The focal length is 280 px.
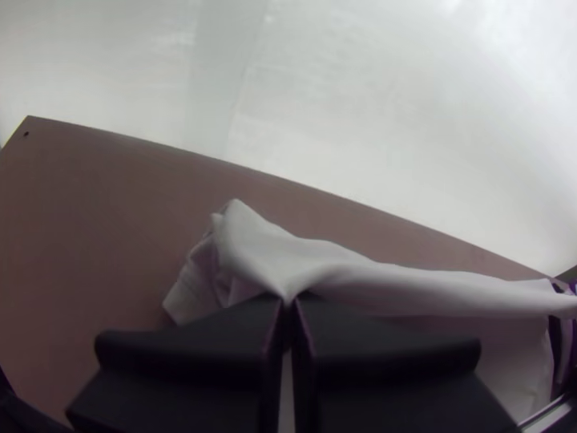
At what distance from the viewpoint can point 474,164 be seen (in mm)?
361

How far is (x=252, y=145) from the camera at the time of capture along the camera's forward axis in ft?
1.242

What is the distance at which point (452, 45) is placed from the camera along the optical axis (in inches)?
8.91

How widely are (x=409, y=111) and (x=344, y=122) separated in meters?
0.086

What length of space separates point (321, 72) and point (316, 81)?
13 mm

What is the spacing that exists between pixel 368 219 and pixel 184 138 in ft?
0.914

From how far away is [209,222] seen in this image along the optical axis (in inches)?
8.30

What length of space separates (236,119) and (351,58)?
0.549 ft

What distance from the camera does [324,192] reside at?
0.268m

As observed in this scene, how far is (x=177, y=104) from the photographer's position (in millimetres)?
330

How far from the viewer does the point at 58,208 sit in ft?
0.551

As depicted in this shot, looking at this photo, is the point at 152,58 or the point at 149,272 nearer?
the point at 149,272

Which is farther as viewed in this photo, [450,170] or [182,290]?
[450,170]

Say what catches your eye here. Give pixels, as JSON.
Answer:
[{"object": "cloth", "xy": [272, 256]}]

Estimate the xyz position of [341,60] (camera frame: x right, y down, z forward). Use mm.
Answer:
(60, -174, 271)

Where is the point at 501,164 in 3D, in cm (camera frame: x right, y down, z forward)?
(34.9, -8.7, 35.0)

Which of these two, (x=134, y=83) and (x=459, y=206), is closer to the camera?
(x=134, y=83)

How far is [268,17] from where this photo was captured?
235mm
